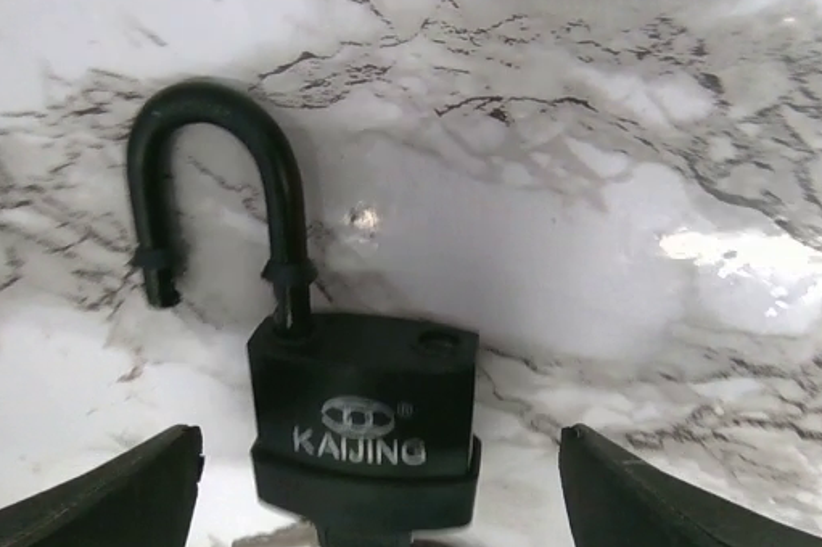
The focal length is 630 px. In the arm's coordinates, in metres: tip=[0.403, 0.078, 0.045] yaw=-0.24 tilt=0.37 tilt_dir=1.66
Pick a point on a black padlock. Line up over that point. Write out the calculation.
Black padlock: pixel (367, 449)
Where the gripper would land: (379, 436)
Gap right in the image ≈ -0.002 m
Gap up in the image ≈ 0.000 m
Image right, in the arm's axes = (cos(yaw), sin(yaw)) = (cos(-0.24), sin(-0.24)) = (0.971, -0.238)
Image up, in the arm's axes = (-sin(yaw), cos(yaw)) = (0.238, 0.971)
Move = gap right × image right + gap up × image up = -0.002 × (0.971, -0.238) + 0.000 × (0.238, 0.971) = (-0.002, 0.000) m
New position = tip + move = (0.403, 0.078) + (-0.002, 0.000) = (0.401, 0.078) m
Distance to move = √((-0.002)² + 0.000²) = 0.002 m
Lined up already (within 0.02 m)? 0.002 < 0.02, so yes
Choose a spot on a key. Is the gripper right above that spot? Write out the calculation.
Key: pixel (296, 534)
Where the gripper would land: (379, 436)
Gap right in the image ≈ -0.033 m
Gap up in the image ≈ -0.063 m
Image right, in the arm's axes = (cos(yaw), sin(yaw)) = (cos(-0.24), sin(-0.24)) = (0.971, -0.238)
Image up, in the arm's axes = (-sin(yaw), cos(yaw)) = (0.238, 0.971)
Move = gap right × image right + gap up × image up = -0.033 × (0.971, -0.238) + (-0.063) × (0.238, 0.971) = (-0.047, -0.053) m
New position = tip + move = (0.403, 0.078) + (-0.047, -0.053) = (0.356, 0.025) m
Distance to move = √((-0.047)² + (-0.053)²) = 0.071 m
Lined up (within 0.02 m)? 0.071 ≥ 0.02, so no
